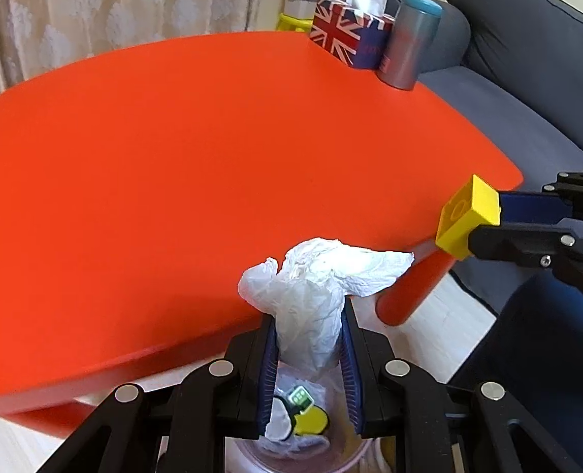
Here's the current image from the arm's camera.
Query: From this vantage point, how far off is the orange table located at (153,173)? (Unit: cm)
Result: 24.8 centimetres
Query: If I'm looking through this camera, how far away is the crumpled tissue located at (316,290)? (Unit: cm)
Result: 9.8 centimetres
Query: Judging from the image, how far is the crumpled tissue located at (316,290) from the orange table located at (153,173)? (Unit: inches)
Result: 8.2 inches
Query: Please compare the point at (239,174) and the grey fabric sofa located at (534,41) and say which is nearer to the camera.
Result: the point at (239,174)
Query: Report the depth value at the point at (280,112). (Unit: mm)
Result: 334 millimetres
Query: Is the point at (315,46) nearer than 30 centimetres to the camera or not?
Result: nope
